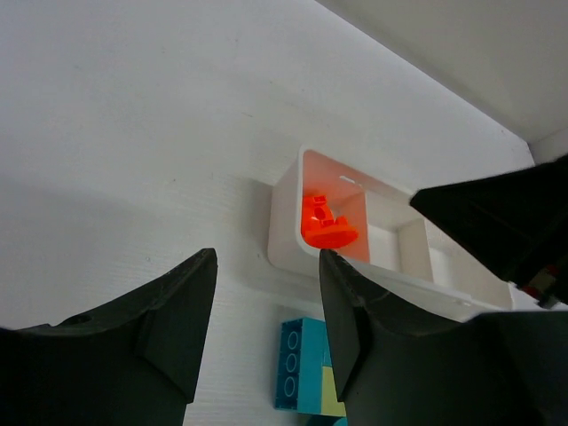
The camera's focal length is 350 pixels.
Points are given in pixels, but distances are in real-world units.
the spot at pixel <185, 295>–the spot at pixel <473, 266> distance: 40.6 cm
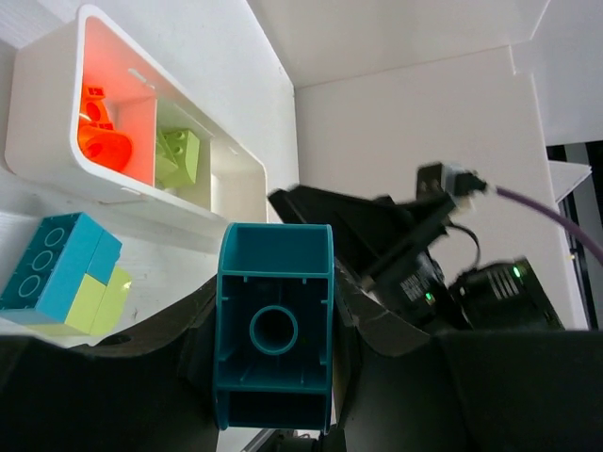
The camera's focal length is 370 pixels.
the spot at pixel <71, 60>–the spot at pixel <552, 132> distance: 144.9 cm
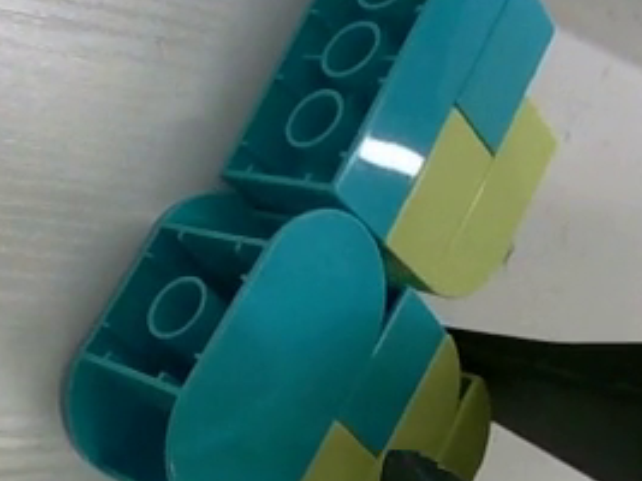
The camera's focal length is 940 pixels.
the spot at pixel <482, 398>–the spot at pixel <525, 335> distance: 7.4 cm
